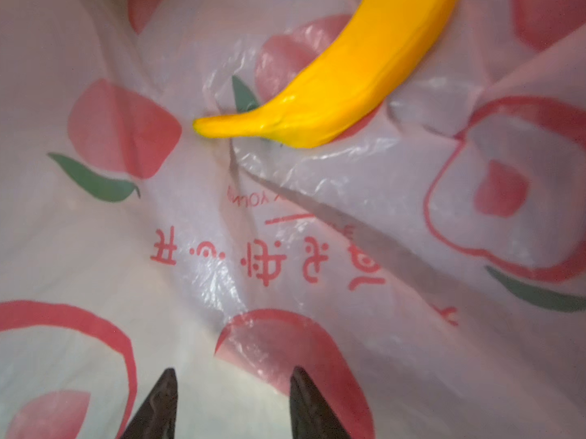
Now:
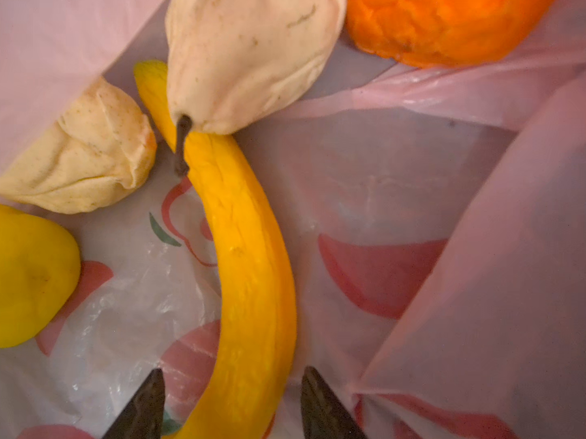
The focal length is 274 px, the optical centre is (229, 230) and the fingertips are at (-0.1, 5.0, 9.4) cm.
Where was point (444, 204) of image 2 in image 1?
out of view
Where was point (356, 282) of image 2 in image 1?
[526, 8]
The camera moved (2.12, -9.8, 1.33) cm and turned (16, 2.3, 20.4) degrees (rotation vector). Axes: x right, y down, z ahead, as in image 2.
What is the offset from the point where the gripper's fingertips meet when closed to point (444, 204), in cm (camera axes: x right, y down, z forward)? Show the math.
Same point in image 1: out of view, so can't triangulate
Estimated depth ≈ 11.0 cm
Right of the camera = (x - centre x) × depth / focal length = (444 - 229) × 11.0 / 274 = 8.6 cm
Down from the camera = (y - centre y) × depth / focal length = (204 - 230) × 11.0 / 274 = -1.0 cm
Offset = (right, down, depth) - fingertips = (8.6, -1.0, 11.0) - (-0.1, 5.0, 9.4) = (8.7, -6.0, 1.6) cm
Between the fingers? no
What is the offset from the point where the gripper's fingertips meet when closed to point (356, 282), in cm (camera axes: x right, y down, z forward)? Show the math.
Same point in image 1: (526, 8)
Lens distortion: small
Corrected for the turn = (526, 8) rotated by (-16, -2.3, -20.4) degrees = (389, 53)
Shift in y = 53 - 282 = -229 px
Pixels from centre = 53 - 230 = -177 px
Depth = (focal length × move down - pixels from centre × move ahead) / shift = (274 × (-9.8) - (-177) × 1.33) / (-229) = (-2685.2 - (-235.41)) / (-229) = -2449.79 / (-229) = 10.7 cm
Right of the camera = (x - centre x) × depth / focal length = (356 - 229) × 10.7 / 274 = 5.0 cm
Down from the camera = (y - centre y) × depth / focal length = (282 - 230) × 10.7 / 274 = 2.0 cm
Offset = (right, down, depth) - fingertips = (5.0, 2.0, 10.7) - (-0.1, 5.0, 9.4) = (5.1, -3.0, 1.3) cm
Between the fingers? no
